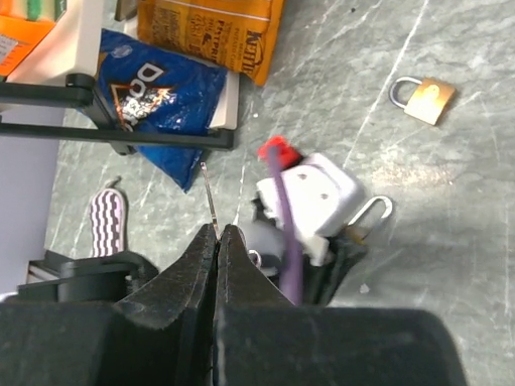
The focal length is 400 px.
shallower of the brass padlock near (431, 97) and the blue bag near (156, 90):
brass padlock
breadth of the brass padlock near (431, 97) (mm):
36
